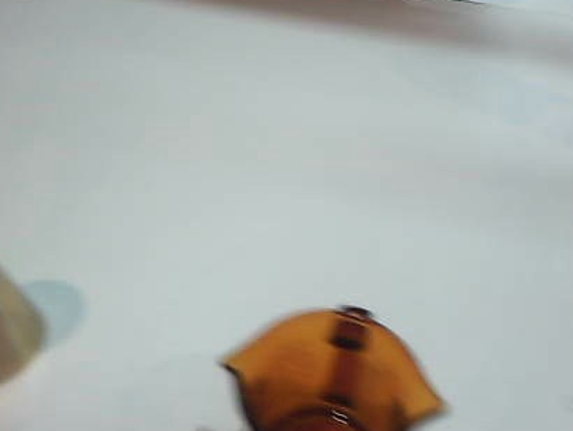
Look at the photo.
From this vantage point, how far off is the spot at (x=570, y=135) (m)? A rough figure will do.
0.43 m

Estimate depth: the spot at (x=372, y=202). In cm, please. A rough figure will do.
37 cm

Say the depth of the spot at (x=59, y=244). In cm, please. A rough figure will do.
33 cm

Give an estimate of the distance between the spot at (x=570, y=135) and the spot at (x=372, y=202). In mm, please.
164 mm

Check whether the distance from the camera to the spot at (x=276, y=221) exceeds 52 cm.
no

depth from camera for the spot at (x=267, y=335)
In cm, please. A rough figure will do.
22 cm

